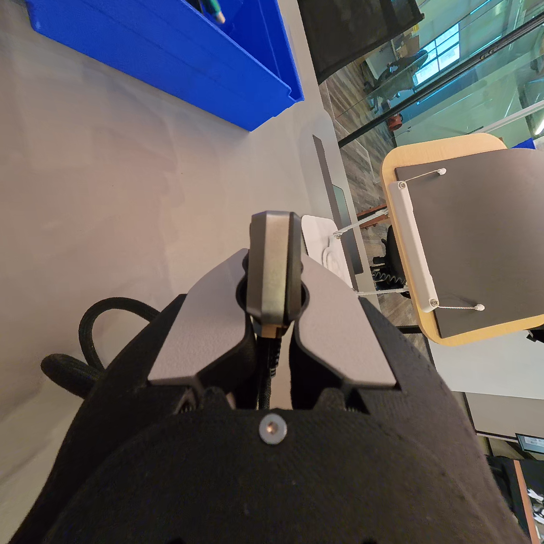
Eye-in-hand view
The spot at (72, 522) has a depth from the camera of 4 centimeters.
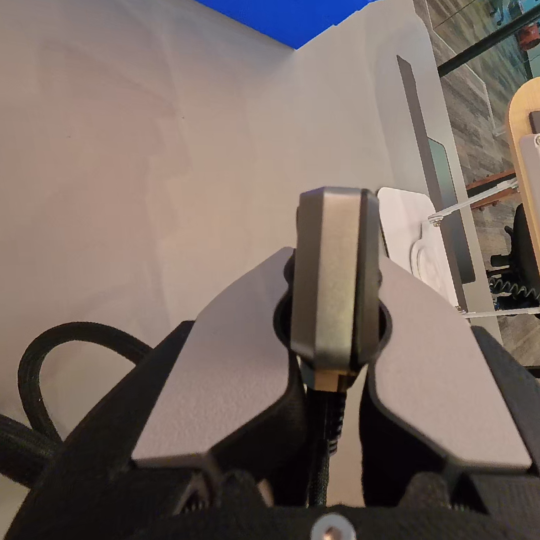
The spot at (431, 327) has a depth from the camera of 9 centimeters.
